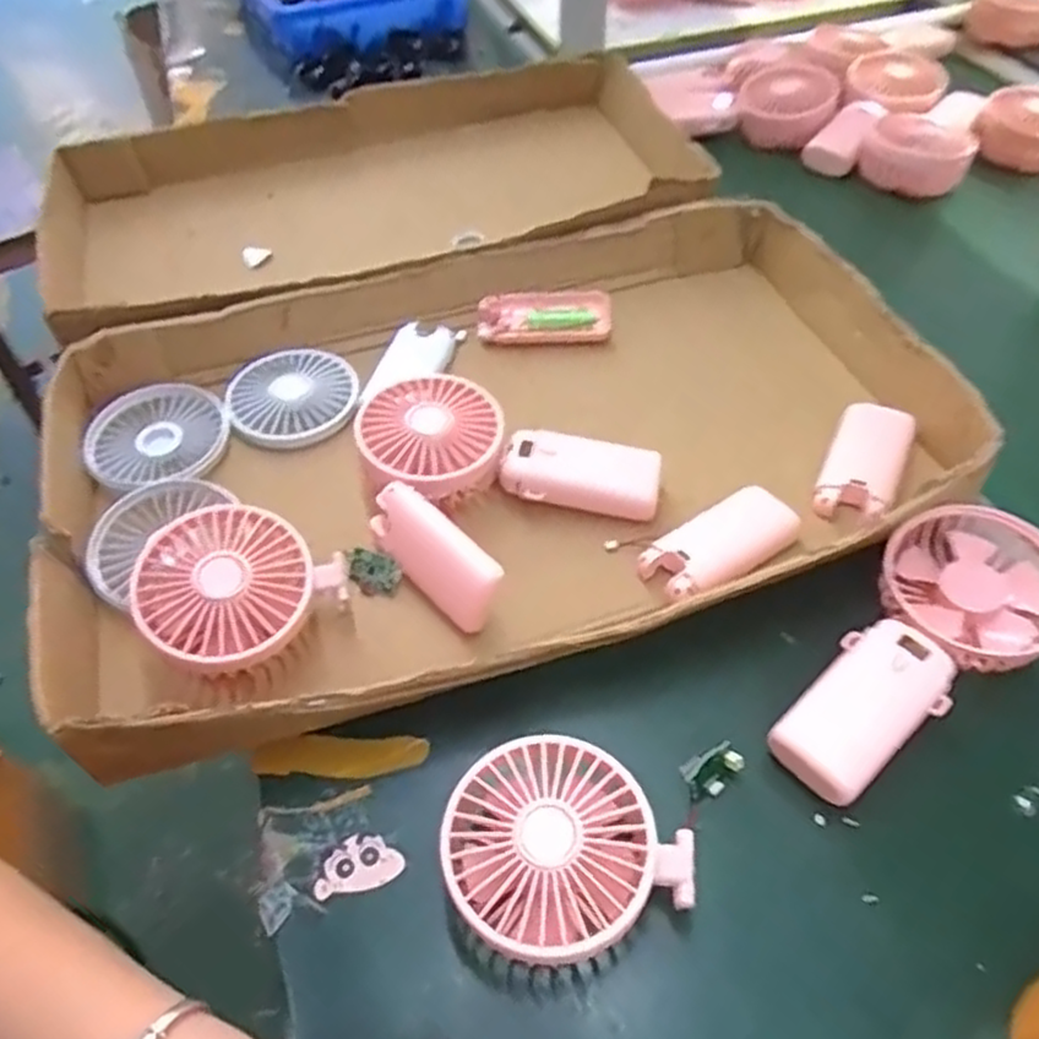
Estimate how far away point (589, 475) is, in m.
0.467
